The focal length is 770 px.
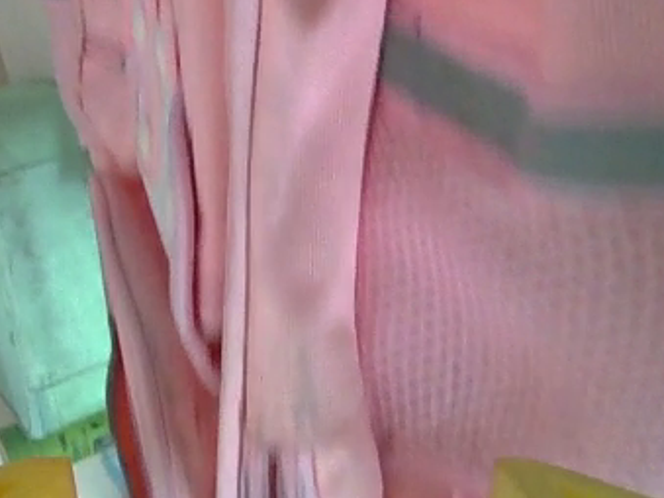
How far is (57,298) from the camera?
52.9 cm

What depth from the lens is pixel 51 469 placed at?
8.5cm

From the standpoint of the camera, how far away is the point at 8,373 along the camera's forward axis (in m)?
0.569

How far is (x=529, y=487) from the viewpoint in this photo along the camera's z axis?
0.277 ft

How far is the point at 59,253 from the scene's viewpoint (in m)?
0.525

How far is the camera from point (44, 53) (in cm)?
57.0

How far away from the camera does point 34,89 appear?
53.7cm

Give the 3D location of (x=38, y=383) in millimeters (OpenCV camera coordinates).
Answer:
(-208, 95, 533)

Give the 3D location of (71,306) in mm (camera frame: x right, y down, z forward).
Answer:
(-185, 41, 535)

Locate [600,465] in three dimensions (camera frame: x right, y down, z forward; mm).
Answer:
(45, 36, 134)

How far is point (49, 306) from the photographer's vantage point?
0.526 m

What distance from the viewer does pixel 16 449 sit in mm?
594
